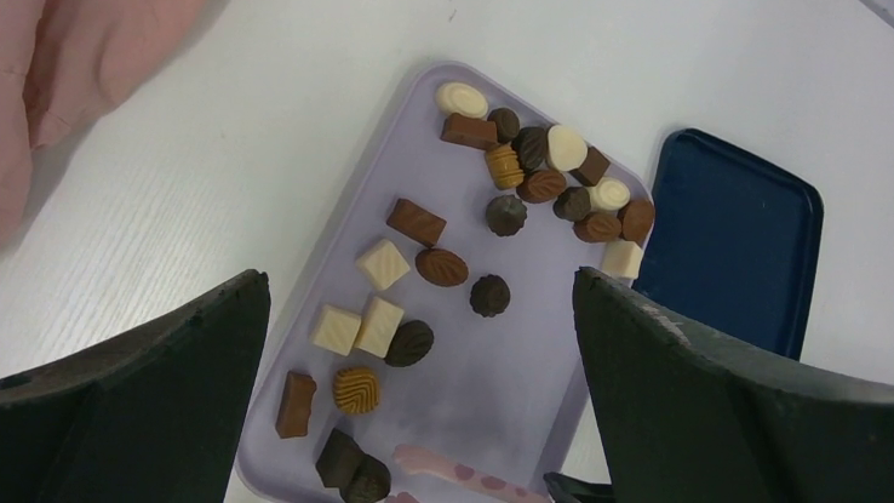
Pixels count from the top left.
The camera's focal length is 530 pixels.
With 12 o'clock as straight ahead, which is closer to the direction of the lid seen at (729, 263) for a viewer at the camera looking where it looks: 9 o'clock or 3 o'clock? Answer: 3 o'clock
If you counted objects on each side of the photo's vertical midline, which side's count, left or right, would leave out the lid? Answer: left
